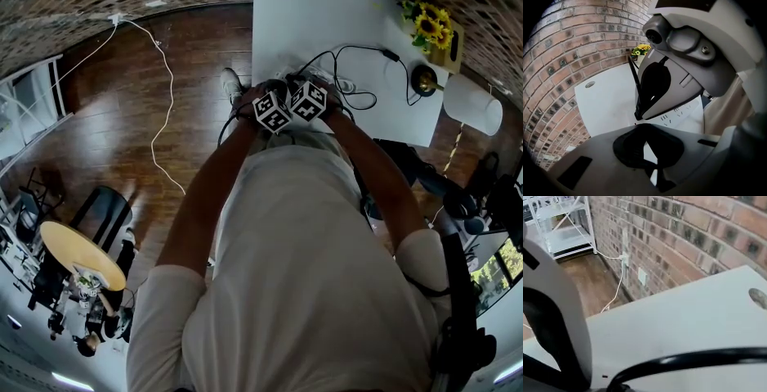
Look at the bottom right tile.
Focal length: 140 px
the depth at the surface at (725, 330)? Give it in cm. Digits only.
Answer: 19.6
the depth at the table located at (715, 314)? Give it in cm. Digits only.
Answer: 21.6
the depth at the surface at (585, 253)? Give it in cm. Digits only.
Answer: 179.3
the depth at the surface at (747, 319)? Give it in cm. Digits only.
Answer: 21.5
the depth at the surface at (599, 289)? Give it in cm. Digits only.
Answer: 133.9
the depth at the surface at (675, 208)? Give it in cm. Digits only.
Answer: 51.2
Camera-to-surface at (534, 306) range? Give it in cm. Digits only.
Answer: 7.5
